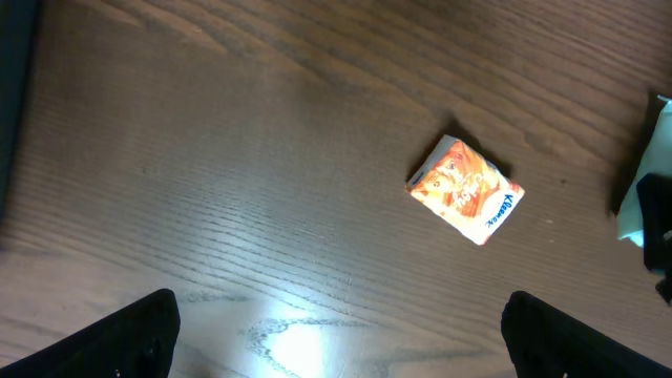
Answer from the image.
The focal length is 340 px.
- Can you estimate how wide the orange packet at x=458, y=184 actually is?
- Somewhere near 0.052 metres.
